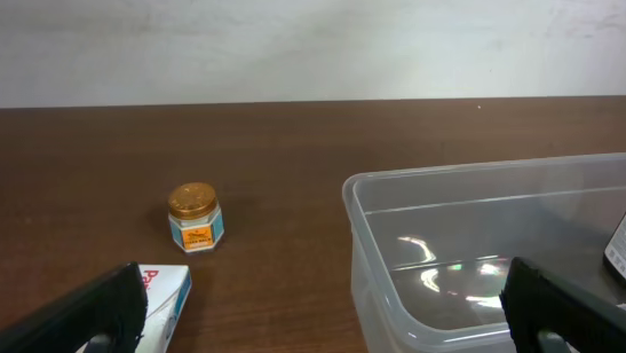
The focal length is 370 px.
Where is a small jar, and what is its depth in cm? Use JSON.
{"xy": [196, 217], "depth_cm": 30.5}
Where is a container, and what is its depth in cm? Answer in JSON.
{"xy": [445, 220], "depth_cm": 29.5}
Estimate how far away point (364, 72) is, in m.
0.623
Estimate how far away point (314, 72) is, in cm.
61.0
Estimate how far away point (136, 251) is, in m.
0.323
